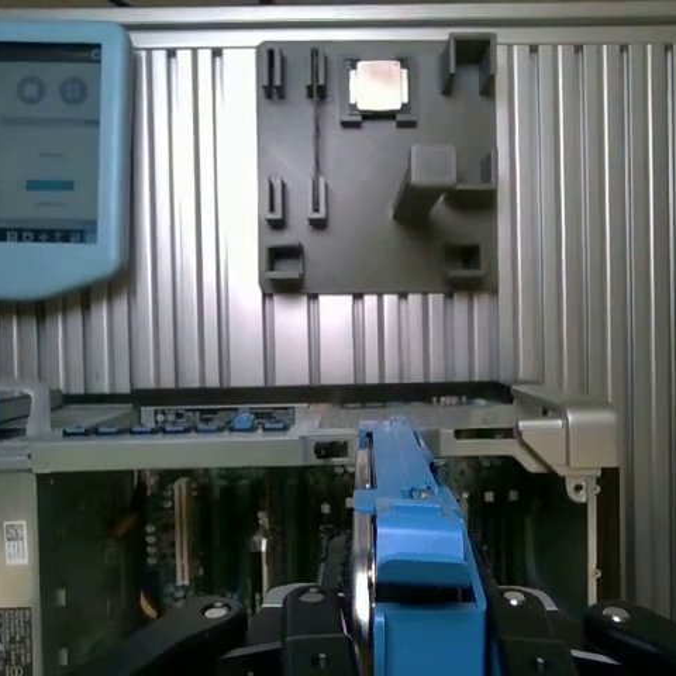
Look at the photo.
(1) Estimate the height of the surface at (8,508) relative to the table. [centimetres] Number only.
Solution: 16.3
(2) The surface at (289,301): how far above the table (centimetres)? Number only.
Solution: 0.0
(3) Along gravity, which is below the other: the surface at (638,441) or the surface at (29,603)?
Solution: surface at (638,441)
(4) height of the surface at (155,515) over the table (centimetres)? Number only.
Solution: 1.8
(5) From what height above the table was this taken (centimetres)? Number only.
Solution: 48.5
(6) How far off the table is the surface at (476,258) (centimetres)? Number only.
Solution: 3.5
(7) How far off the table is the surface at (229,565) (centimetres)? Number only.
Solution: 1.7
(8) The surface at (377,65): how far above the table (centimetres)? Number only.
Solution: 2.0
